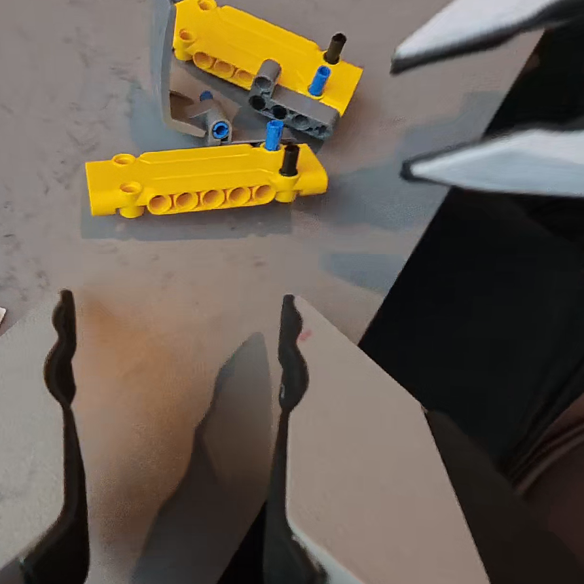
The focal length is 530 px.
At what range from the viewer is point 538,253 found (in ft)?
1.178

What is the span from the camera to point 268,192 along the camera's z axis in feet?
0.551

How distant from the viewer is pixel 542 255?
0.359m

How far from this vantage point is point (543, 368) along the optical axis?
1.084 feet

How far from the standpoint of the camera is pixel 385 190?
21.3 cm

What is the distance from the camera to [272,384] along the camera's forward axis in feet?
0.547

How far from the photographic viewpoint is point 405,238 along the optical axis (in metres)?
0.209
